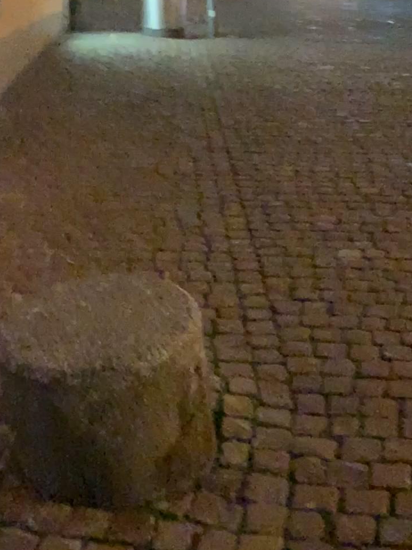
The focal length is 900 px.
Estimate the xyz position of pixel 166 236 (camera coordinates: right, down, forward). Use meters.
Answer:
(-0.17, -0.16, 3.81)

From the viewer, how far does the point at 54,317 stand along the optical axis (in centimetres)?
213

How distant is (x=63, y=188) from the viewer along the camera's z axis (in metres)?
4.43

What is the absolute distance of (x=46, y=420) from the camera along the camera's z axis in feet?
6.56

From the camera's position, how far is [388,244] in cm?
368

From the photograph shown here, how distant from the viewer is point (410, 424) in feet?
7.79

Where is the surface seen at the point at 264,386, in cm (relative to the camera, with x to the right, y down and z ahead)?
(17, 32, 260)

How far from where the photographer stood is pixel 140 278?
2.33m

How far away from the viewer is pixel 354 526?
1991mm

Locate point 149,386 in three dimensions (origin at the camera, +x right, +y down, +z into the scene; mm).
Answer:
(-125, 244, 1979)

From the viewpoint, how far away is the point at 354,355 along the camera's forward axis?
275 centimetres

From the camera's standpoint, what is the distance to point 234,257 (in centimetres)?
358
